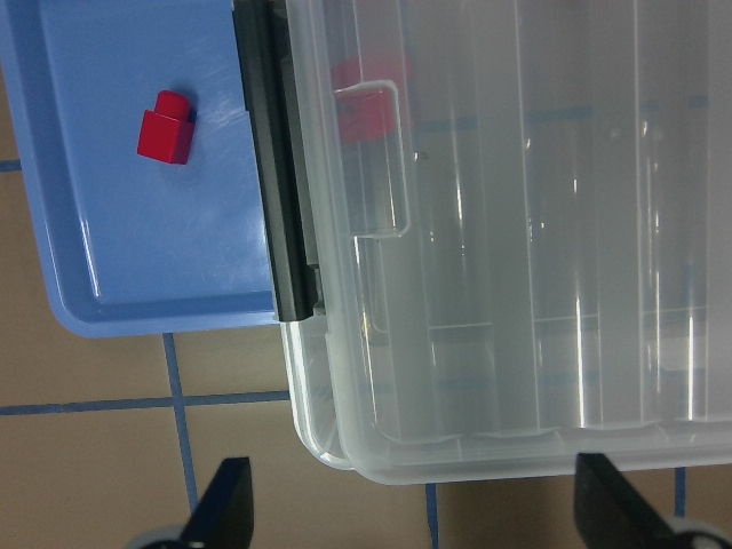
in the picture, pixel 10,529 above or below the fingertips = below
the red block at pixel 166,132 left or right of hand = left
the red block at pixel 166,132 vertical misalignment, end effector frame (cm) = 14.4 up
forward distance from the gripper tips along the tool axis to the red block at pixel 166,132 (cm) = 29.3
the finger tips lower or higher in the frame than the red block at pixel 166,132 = lower
